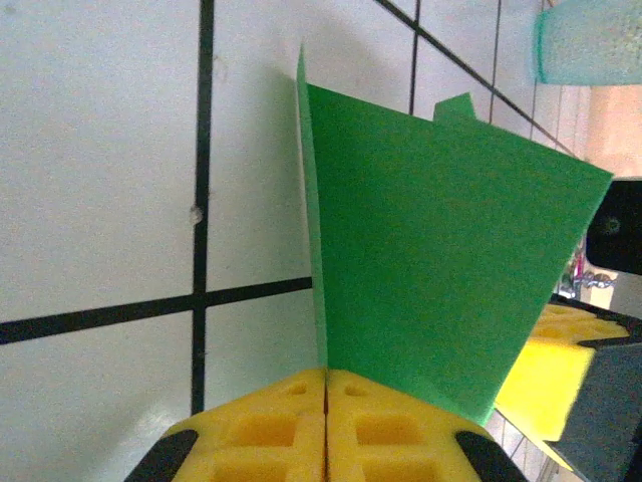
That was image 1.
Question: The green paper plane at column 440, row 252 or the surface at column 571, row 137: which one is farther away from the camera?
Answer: the surface at column 571, row 137

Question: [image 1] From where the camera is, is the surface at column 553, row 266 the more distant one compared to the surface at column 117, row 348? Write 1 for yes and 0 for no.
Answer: 1

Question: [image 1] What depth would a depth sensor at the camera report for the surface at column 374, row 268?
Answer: 118 millimetres

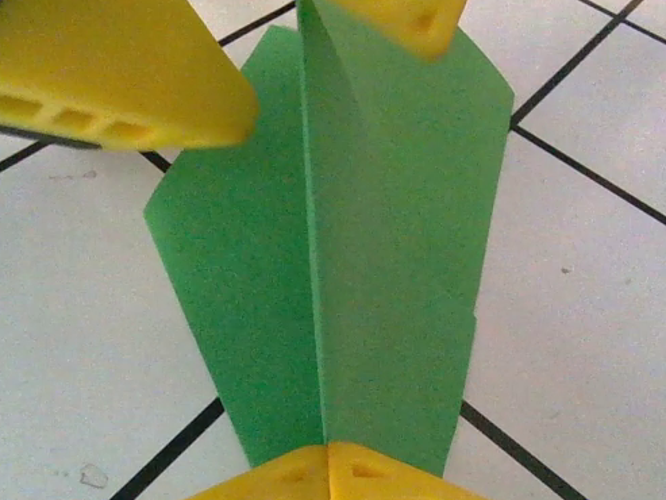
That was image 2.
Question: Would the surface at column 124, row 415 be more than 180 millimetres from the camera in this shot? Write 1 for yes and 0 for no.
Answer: 0

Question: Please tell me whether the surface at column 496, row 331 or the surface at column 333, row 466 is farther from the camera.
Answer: the surface at column 496, row 331

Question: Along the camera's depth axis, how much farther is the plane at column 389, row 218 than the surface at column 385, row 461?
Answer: 67 millimetres

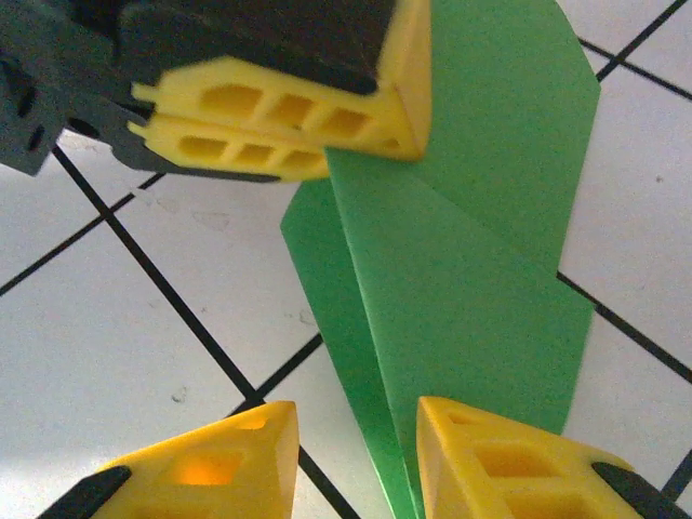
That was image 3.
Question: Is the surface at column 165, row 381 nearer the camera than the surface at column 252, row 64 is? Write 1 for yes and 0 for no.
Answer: 0

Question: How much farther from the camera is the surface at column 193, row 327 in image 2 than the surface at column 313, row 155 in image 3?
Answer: 35 millimetres

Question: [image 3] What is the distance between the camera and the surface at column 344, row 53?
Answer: 66 millimetres

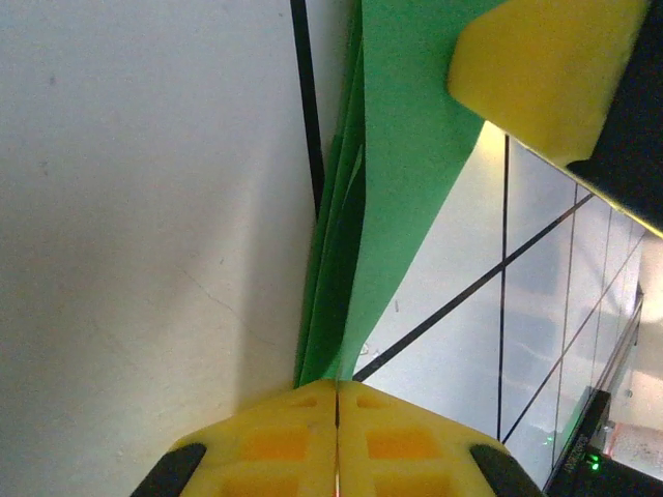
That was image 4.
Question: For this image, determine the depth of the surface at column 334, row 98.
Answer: 88 millimetres

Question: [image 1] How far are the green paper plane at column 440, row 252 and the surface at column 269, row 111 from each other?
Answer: 62 millimetres

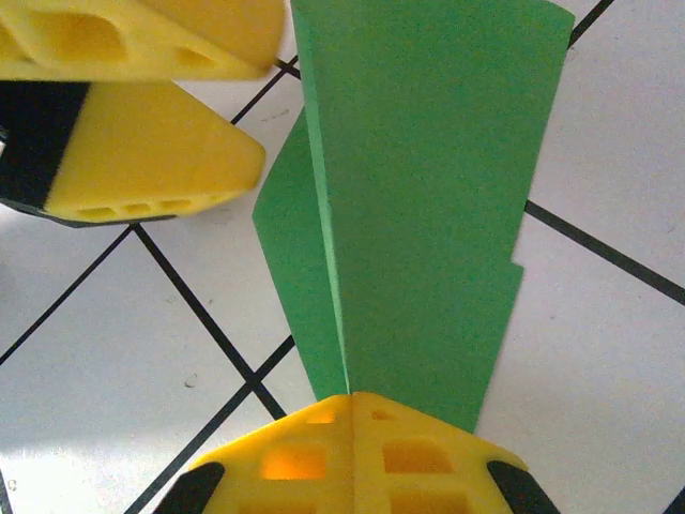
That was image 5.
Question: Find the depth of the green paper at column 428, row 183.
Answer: 139 millimetres

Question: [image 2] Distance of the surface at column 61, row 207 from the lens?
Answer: 150 millimetres

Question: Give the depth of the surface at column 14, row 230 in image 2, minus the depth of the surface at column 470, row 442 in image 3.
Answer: 74 millimetres

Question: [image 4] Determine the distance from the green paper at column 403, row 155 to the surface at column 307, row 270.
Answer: 34 millimetres

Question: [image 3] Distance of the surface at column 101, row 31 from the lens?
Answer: 54 millimetres

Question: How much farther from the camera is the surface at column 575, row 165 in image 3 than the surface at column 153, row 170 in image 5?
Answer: 33 millimetres

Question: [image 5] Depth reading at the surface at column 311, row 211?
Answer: 157 millimetres

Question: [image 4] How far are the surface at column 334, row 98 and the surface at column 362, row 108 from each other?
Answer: 7 millimetres

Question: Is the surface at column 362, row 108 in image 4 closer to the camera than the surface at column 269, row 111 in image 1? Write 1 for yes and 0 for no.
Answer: 1

